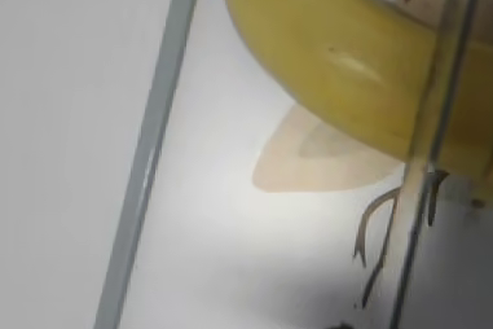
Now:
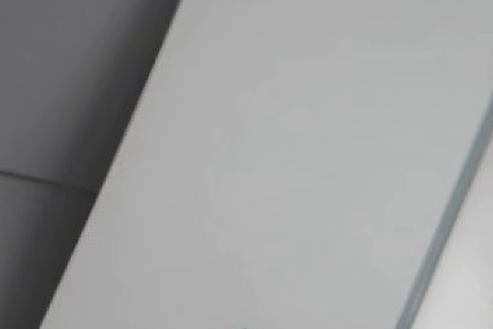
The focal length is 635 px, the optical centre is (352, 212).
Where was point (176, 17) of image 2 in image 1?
out of view
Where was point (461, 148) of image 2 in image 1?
[145, 25]
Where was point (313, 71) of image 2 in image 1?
out of view
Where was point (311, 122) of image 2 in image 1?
out of view
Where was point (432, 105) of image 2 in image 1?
out of view
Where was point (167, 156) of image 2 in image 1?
out of view
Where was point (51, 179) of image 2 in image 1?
out of view
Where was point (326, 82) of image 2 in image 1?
out of view
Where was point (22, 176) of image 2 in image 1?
out of view
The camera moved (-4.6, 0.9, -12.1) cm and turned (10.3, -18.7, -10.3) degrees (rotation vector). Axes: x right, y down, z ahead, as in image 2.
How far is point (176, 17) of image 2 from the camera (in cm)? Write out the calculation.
Match in image 1: out of view, so can't triangulate
Estimated depth ≈ 43.4 cm
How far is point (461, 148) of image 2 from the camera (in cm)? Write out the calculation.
Match in image 1: (145, 25)
Lens distortion: small
Corrected for the turn = (145, 25) rotated by (-10.3, 18.7, 10.3) degrees = (386, 136)
Shift in x = 386 − 461 = -75 px
Pixels from centre = 386 − 352 = 34 px
Depth = (focal length × move right − pixels from centre × move ahead) ÷ shift = (635 × (-4.6) − 34 × (-12.1)) ÷ (-75) = (-2921 − (-411.4)) ÷ (-75) = -2509.6 ÷ (-75) = 33.5 cm
